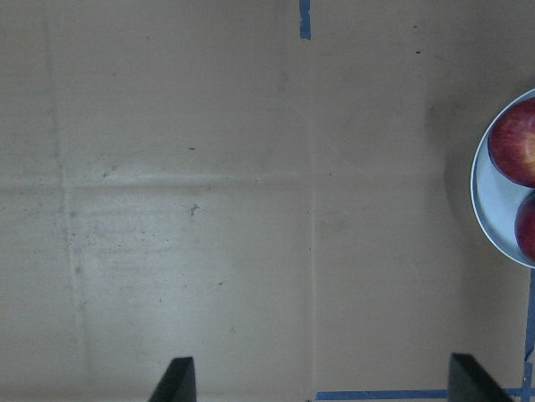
fingertip-to-dark red apple located at (x=530, y=139) lateral offset (millimeters; positive means left) = -185
the dark red apple located at (x=530, y=139) distance to camera (millimeters) = 340
up-down alignment to the dark red apple located at (x=530, y=139), tool frame (millimeters; use signs: + is down) = -102
